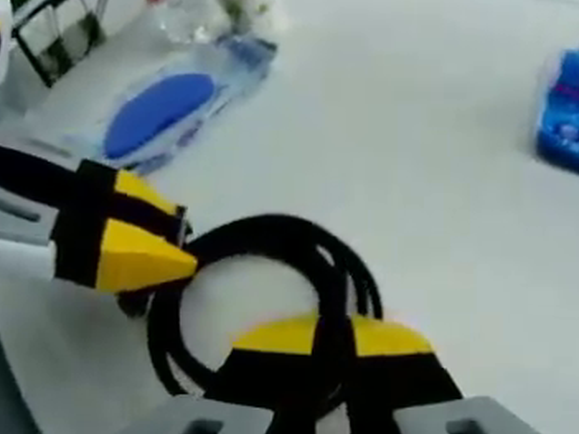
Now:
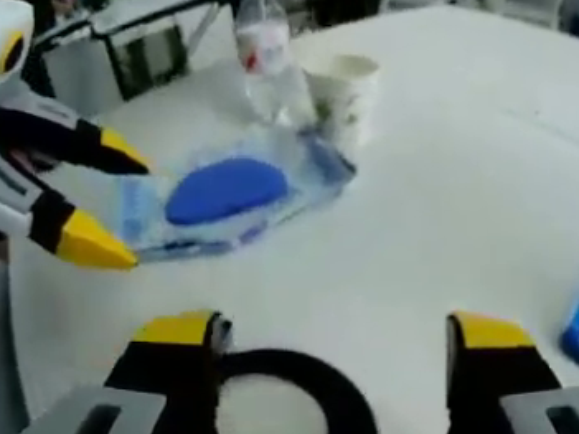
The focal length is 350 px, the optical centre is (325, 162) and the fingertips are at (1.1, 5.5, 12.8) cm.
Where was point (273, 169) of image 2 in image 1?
[198, 76]
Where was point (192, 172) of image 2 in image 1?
[122, 107]
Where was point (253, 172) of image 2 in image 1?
[179, 84]
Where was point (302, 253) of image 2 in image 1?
[242, 134]
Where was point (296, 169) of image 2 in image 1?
[220, 69]
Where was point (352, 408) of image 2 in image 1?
[333, 260]
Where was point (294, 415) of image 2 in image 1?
[275, 290]
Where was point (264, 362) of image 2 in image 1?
[229, 241]
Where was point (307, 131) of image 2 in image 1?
[224, 36]
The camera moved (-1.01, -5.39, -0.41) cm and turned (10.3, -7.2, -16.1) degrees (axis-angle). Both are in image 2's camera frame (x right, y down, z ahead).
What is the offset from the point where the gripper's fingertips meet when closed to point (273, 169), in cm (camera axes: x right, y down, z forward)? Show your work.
Match in image 1: (198, 76)
Lens distortion: too large to triangulate
Estimated depth ≈ 32.1 cm
Right of the camera = (x - centre x) × depth / focal length = (273 - 325) × 32.1 / 350 = -4.8 cm
Down from the camera = (y - centre y) × depth / focal length = (169 - 162) × 32.1 / 350 = 0.6 cm
From the fingertips = (right, down, depth) - fingertips = (-4.8, 0.6, 32.1) - (1.1, 5.5, 12.8) = (-5.9, -4.9, 19.3) cm
Is that point where the fingertips would close? no
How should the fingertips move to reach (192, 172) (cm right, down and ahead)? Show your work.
Match in image 1: (122, 107)
Lens distortion: too large to triangulate
Estimated depth ≈ 32.5 cm
Right of the camera ≈ -13.1 cm
Down from the camera ≈ 1.0 cm
From the fingertips = (right, down, depth) - fingertips = (-13.1, 1.0, 32.5) - (1.1, 5.5, 12.8) = (-14.2, -4.5, 19.7) cm
Is that point where the fingertips would close? no
